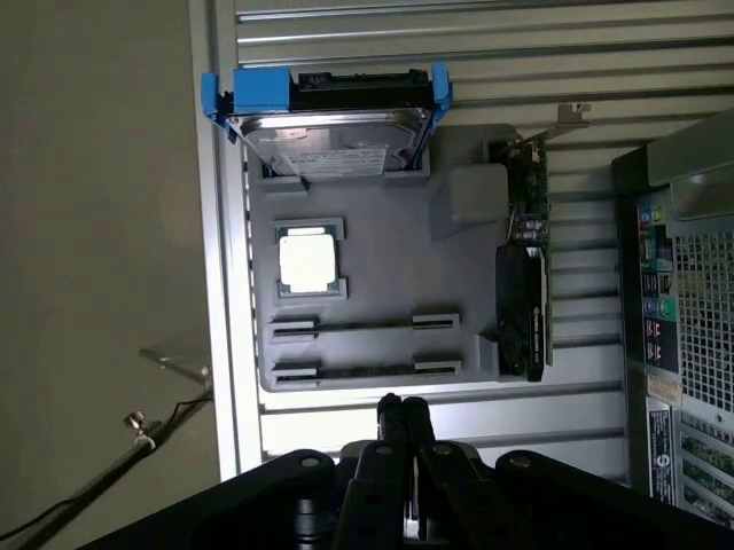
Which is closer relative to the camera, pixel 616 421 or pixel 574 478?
pixel 574 478

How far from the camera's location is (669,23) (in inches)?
14.22

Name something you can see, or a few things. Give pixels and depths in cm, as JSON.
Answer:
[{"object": "upright expansion card", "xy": [522, 264], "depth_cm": 29.4}, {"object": "blue bracket", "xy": [263, 89], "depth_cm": 20.8}, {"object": "silver processor chip", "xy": [307, 259], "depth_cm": 34.6}]

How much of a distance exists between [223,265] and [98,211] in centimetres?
108.4

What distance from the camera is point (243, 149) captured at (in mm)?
370

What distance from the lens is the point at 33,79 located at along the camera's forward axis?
1238 mm

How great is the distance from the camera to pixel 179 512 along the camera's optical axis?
3.17 inches

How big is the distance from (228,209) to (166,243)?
0.968 meters

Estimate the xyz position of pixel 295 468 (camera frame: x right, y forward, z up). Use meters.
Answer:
(-0.016, 0.098, -0.041)

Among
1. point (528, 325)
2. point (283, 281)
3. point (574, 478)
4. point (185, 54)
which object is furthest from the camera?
point (185, 54)

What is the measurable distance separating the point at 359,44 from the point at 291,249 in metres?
0.178

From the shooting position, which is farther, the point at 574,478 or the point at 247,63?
the point at 247,63

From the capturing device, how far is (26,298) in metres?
1.244

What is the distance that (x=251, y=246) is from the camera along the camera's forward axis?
0.372 meters

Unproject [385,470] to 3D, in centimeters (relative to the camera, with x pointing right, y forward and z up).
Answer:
(0.4, 9.7, -4.1)

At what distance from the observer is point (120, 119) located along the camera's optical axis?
4.055 feet

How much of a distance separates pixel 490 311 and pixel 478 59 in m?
0.205

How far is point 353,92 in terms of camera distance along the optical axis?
0.212 metres
